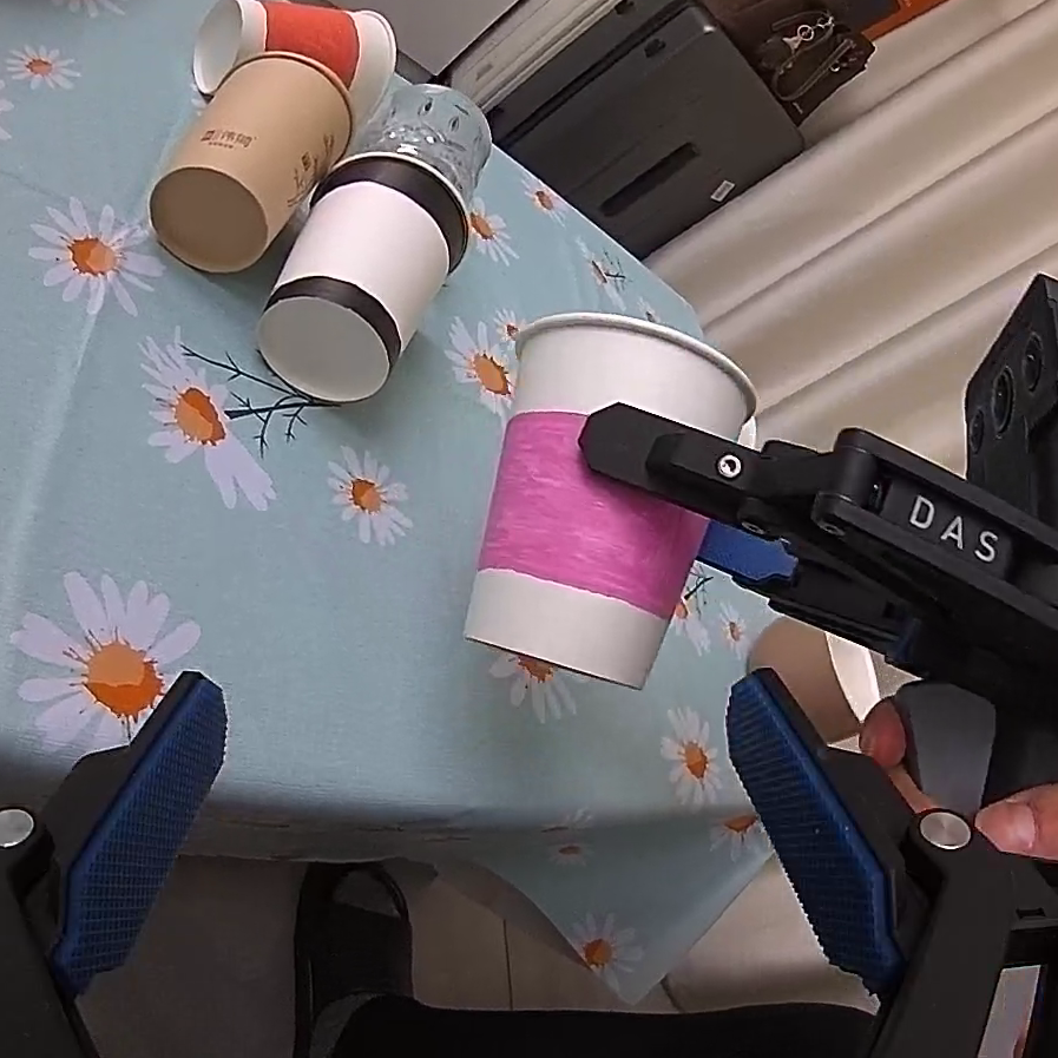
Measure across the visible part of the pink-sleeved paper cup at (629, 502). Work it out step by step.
Real size ≈ 5.8 cm
Edges: (499, 462), (704, 525)
Size in the image = √((704 − 499)² + (525 − 462)²) = 214 px
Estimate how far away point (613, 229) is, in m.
1.357
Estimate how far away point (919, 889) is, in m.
0.061
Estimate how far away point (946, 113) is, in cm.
99.6
